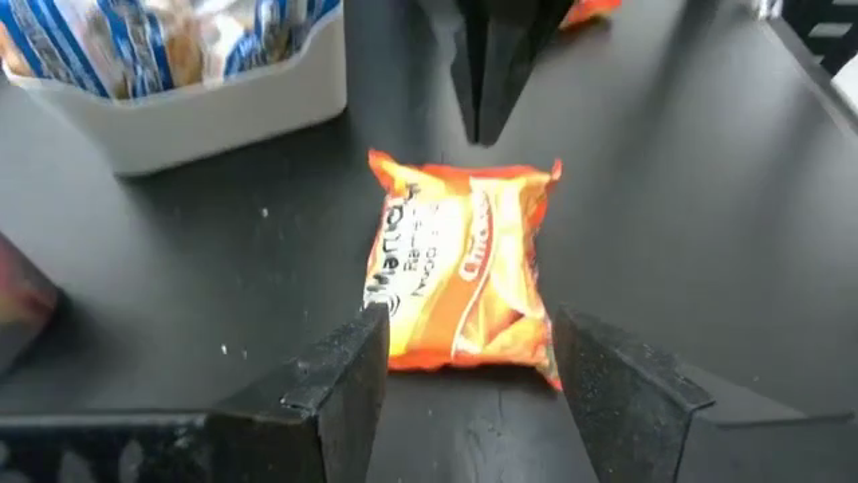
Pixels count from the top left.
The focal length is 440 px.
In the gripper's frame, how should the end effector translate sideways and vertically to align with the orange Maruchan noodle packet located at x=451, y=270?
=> It's 0.2 cm left and 2.8 cm down.
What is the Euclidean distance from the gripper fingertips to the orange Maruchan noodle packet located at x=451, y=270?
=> My estimate: 10.2 cm.
